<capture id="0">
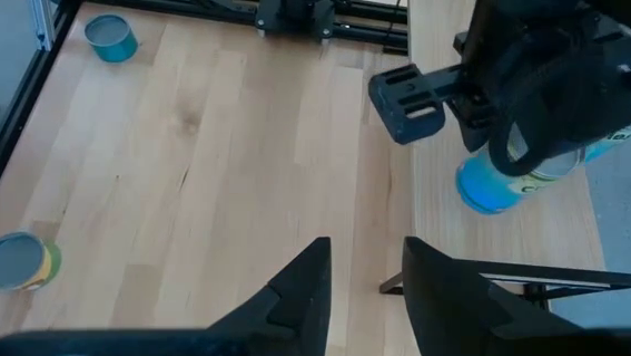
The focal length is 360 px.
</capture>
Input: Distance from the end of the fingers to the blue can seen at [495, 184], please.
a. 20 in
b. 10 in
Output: b.
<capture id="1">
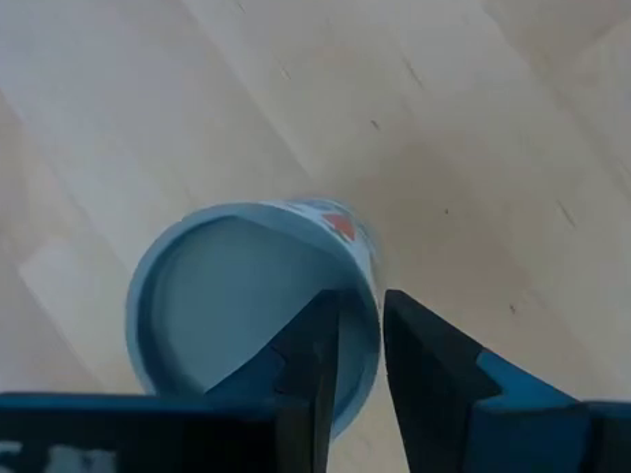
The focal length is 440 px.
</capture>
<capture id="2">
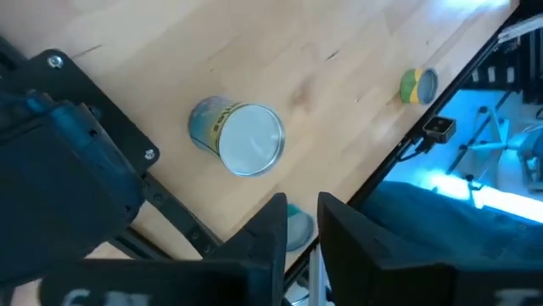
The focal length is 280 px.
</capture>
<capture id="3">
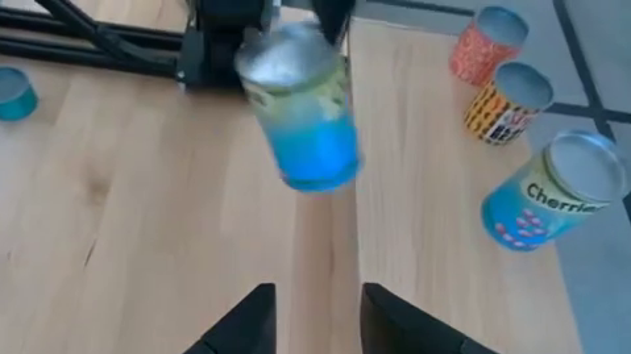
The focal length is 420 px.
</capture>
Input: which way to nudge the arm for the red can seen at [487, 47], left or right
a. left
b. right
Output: b.
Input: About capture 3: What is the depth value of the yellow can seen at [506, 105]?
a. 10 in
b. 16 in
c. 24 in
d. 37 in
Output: b.
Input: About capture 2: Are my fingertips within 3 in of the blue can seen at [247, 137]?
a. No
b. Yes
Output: a.
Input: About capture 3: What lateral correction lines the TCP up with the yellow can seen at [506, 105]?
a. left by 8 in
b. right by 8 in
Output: b.
